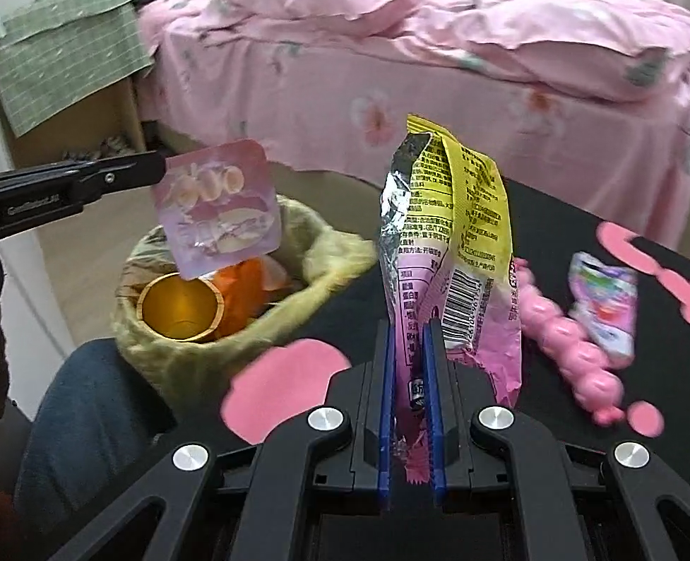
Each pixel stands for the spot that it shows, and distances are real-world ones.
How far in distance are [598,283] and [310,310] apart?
0.24 m

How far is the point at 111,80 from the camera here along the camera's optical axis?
4.458ft

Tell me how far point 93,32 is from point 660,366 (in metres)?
1.78

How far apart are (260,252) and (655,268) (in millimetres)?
357

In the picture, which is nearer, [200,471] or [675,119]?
[200,471]

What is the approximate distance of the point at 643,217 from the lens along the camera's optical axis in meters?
0.49

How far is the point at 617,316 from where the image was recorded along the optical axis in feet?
0.94

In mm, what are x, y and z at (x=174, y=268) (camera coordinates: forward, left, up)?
(432, 178, 8)

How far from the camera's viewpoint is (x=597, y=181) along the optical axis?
0.50 meters

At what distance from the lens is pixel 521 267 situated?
11.85 inches

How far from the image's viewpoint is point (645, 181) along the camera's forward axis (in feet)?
1.53

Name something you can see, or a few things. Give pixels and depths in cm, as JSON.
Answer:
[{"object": "yellow-and-silver snack bag", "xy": [450, 260], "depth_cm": 13.1}, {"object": "trash bin", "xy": [328, 260], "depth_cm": 37.9}, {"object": "pink caterpillar toy", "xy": [563, 345], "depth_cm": 26.6}, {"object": "gold cup", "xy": [180, 308], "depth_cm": 38.5}, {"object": "small colourful candy wrapper", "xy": [604, 308], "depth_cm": 29.8}, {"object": "thin translucent pink wrapper", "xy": [217, 210], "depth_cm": 25.6}]

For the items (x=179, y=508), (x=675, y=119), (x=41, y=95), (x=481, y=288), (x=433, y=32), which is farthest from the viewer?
(x=41, y=95)

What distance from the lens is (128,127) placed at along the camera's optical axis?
5.483ft

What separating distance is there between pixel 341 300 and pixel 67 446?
267 mm

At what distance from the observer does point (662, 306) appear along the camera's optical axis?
311mm

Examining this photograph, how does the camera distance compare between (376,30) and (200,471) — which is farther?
(376,30)

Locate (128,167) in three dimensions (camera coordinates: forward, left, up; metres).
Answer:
(0.211, 0.120, 0.056)
